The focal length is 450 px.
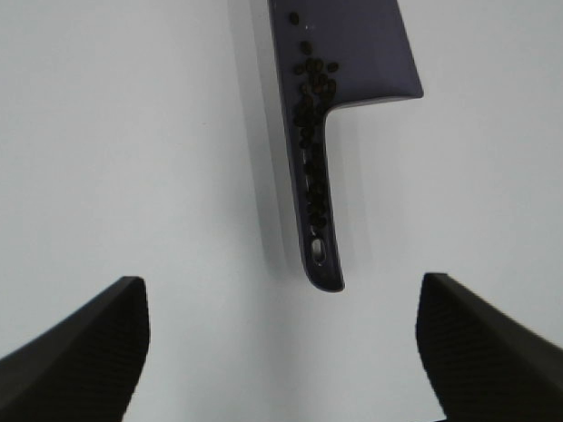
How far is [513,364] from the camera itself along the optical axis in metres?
0.079

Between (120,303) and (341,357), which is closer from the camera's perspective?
(120,303)

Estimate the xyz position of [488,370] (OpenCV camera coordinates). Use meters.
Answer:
(0.040, 0.031, 0.088)

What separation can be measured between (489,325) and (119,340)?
78 mm

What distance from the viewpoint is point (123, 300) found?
0.340 feet

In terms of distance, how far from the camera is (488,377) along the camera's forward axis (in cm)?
8.8

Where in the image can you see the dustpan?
[357, 45]

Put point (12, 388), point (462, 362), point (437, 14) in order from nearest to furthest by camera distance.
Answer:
point (12, 388)
point (462, 362)
point (437, 14)

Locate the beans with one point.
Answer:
(311, 92)

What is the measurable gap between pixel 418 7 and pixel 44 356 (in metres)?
0.223

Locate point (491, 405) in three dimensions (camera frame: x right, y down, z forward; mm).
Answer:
(40, 37, 87)

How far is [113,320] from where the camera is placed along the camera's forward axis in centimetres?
9.8

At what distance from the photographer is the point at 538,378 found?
0.240ft

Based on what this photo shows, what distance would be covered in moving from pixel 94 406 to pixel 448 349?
0.251ft

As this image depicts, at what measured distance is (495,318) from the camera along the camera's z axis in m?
0.095

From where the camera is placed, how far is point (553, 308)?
257 mm

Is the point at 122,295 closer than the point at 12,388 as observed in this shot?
No

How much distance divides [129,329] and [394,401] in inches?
7.68

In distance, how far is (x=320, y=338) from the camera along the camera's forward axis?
243mm
